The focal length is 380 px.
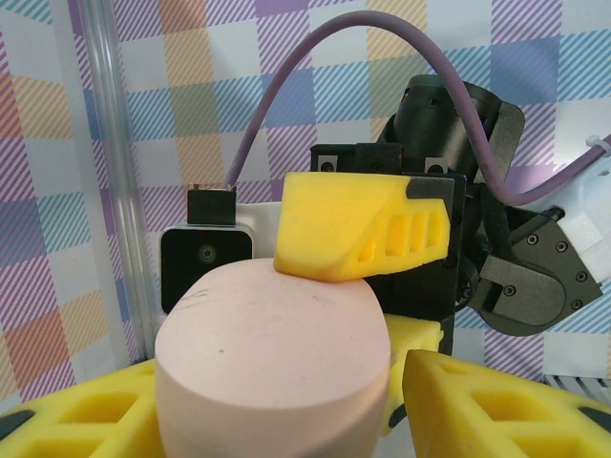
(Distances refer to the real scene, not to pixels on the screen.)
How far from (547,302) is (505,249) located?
1.47 inches

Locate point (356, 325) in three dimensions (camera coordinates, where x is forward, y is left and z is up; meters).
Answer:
(0.064, -0.010, -0.016)

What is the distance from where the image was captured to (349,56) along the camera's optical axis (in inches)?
23.11

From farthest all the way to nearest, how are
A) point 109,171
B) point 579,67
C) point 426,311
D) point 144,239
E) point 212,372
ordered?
point 144,239 > point 109,171 > point 579,67 > point 426,311 > point 212,372

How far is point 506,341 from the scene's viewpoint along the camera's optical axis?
609 millimetres

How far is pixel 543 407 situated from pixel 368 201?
5.0 cm

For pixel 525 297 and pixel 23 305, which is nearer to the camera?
pixel 525 297

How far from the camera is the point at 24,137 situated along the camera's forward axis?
0.55 m

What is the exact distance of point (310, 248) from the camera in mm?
80

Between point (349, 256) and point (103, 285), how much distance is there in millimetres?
724

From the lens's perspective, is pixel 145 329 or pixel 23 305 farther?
pixel 145 329

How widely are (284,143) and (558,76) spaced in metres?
0.41

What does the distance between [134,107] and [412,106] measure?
0.63m

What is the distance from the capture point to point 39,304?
22.22 inches

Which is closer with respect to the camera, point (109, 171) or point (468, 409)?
point (468, 409)

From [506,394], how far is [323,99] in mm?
596

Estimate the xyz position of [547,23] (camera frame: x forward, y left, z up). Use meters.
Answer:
(0.514, -0.343, 0.287)

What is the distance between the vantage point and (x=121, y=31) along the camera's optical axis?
0.67 meters

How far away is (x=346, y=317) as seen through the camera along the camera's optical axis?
0.216ft

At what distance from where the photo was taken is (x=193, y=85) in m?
0.66

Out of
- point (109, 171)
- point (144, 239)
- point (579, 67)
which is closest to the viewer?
point (579, 67)

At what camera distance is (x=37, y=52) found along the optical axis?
0.57 meters

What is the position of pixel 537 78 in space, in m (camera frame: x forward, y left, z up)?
(0.530, -0.340, 0.217)
